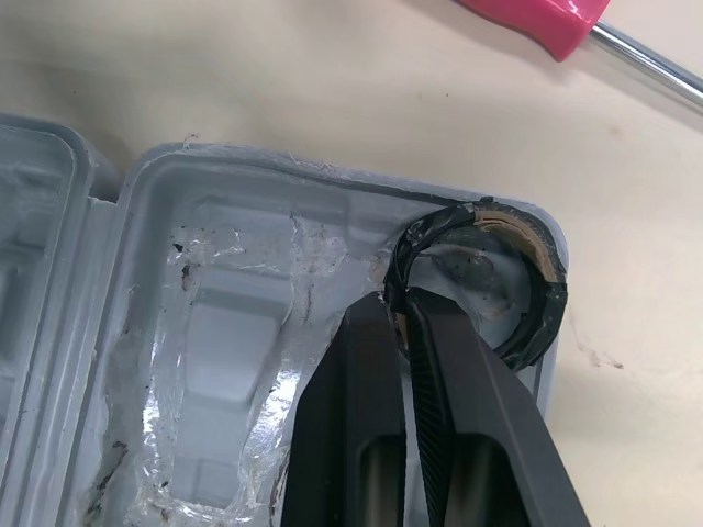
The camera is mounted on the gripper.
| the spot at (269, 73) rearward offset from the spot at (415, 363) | 61mm |
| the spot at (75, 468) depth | 115mm |
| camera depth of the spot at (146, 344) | 128mm |
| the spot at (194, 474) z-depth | 128mm |
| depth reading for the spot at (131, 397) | 124mm |
